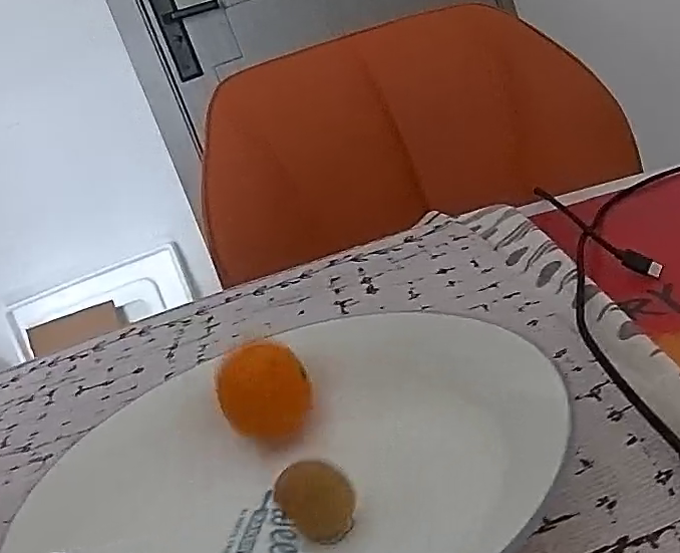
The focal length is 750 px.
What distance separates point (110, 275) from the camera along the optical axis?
1.790 meters

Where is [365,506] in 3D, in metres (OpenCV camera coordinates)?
(0.010, 0.082, 0.262)

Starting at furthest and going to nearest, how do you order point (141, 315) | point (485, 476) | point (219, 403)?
point (141, 315) → point (219, 403) → point (485, 476)

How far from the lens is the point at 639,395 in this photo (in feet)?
0.884

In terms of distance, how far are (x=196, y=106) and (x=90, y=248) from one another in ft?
1.437

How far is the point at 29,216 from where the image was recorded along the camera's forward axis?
174.8 cm

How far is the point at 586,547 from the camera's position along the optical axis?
8.47 inches

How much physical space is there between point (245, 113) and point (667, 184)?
1.479 feet

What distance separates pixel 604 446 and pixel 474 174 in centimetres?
60.6

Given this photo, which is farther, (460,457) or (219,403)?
(219,403)

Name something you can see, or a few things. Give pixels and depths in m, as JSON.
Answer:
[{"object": "white plate", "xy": [493, 393], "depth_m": 0.268}, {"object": "small brown fruit", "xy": [314, 501], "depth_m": 0.242}, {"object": "blurred orange", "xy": [265, 387], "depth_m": 0.300}]

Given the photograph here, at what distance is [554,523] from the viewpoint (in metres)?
0.230

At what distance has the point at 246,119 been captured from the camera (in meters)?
0.792

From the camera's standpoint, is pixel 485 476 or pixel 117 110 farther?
pixel 117 110

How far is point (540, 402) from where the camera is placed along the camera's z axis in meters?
0.240

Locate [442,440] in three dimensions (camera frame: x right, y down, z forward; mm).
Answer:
(39, 60, 274)

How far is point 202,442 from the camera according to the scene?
12.38 inches
